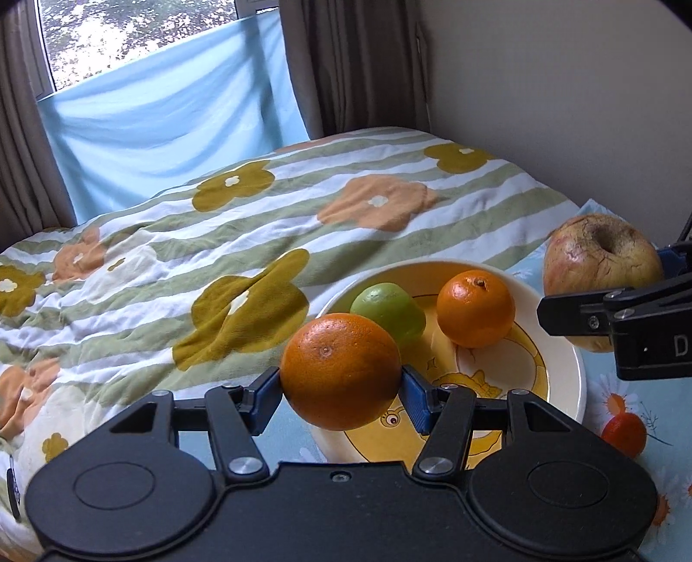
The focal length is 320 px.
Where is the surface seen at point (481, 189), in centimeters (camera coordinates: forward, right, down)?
(72.6, 35.3, -27.8)

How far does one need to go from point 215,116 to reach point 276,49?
396 mm

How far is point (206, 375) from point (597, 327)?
48.1cm

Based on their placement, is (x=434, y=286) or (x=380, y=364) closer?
(x=380, y=364)

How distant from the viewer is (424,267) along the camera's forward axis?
267mm

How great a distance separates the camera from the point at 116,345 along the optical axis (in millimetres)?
552

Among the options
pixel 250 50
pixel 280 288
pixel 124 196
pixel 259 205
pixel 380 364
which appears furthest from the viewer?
pixel 124 196

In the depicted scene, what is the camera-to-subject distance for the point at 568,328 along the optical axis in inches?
4.43

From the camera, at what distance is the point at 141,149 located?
108.6cm

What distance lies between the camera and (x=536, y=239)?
22.48 inches

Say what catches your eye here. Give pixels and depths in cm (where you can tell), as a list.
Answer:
- cream bowl [567, 372]: 18.4 cm
- large orange [341, 370]: 12.9 cm
- green apple [389, 307]: 21.7 cm
- small red-orange fruit [624, 432]

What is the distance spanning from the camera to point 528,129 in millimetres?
828

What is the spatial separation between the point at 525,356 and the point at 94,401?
26.09 inches

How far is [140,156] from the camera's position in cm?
110.1

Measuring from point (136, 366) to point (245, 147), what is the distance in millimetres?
1129

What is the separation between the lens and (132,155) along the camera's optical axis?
108.2 cm

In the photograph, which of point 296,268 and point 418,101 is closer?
point 296,268

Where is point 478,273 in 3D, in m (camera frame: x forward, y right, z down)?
(0.226, 0.103, -0.020)
